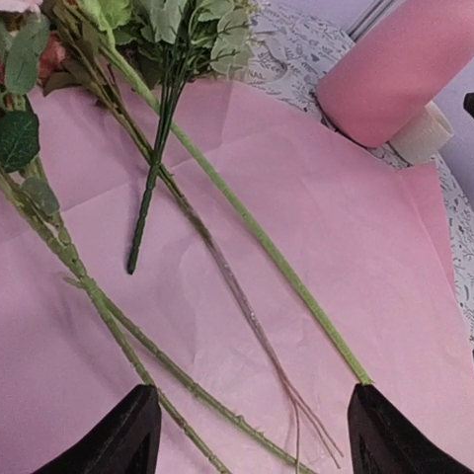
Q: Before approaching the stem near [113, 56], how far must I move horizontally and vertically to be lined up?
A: 0.111 metres left, then 0.115 metres up
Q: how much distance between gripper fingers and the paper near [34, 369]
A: approximately 0.119 metres
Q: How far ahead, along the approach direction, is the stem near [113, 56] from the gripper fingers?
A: approximately 0.198 metres
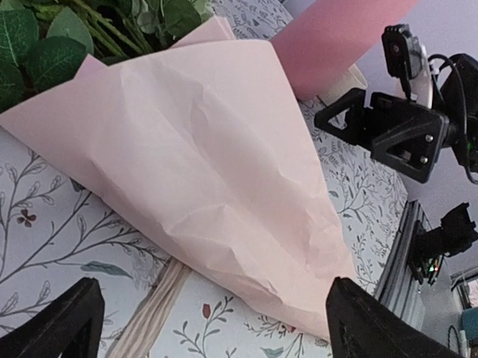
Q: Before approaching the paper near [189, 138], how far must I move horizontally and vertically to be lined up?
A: 0.014 metres left, then 0.023 metres up
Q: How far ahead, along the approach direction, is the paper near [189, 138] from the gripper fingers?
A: approximately 0.082 metres
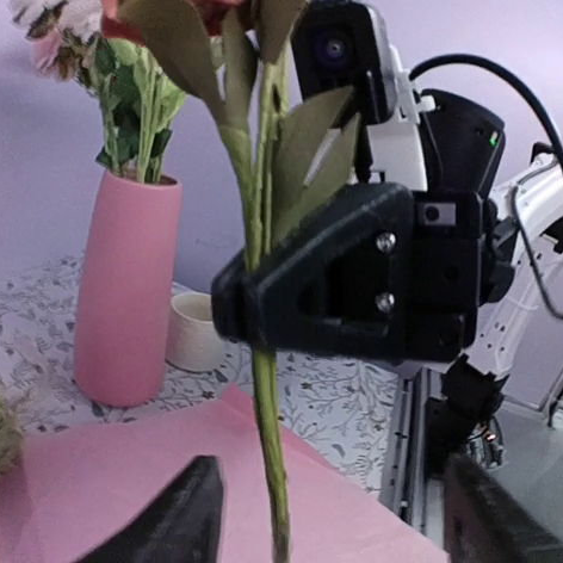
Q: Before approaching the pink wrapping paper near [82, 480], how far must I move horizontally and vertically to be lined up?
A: 0.248 metres left, then 0.235 metres down
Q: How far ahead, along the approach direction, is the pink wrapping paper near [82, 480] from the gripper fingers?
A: approximately 0.132 metres
